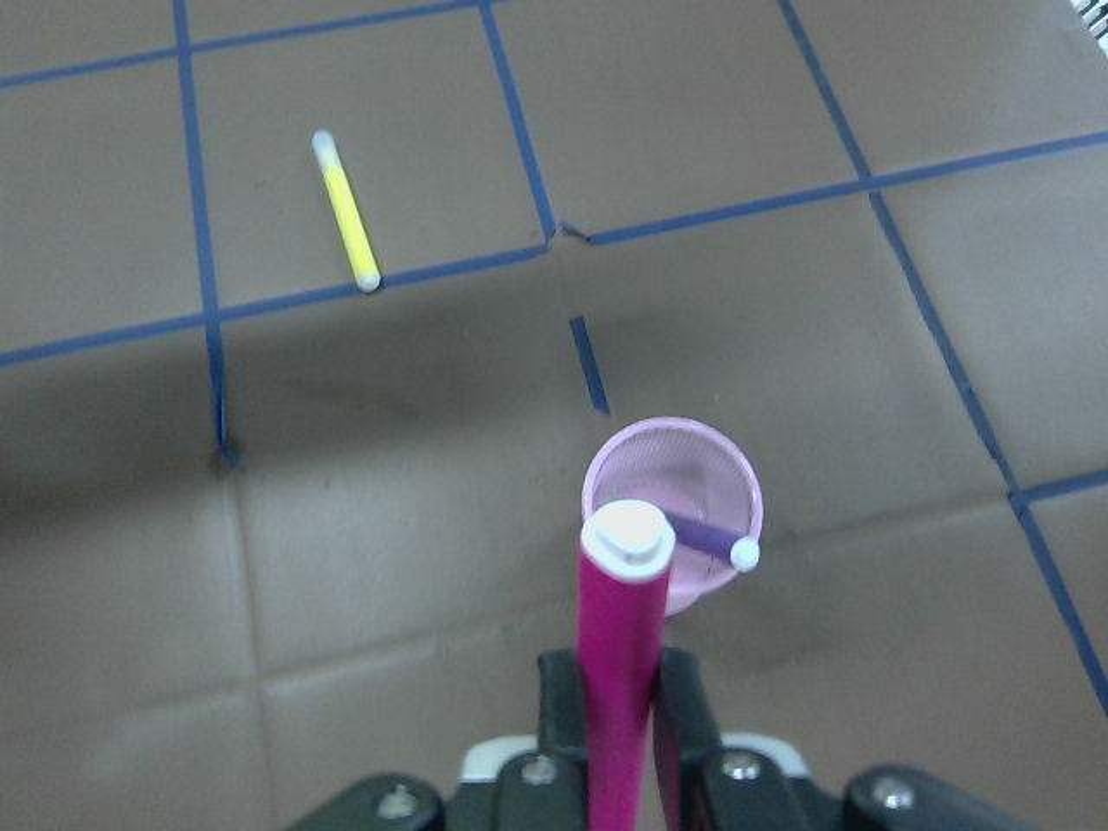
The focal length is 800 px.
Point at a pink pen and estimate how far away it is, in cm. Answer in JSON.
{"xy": [629, 535], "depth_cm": 12.9}
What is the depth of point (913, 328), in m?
0.55
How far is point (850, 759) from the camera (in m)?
0.45
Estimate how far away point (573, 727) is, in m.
0.13
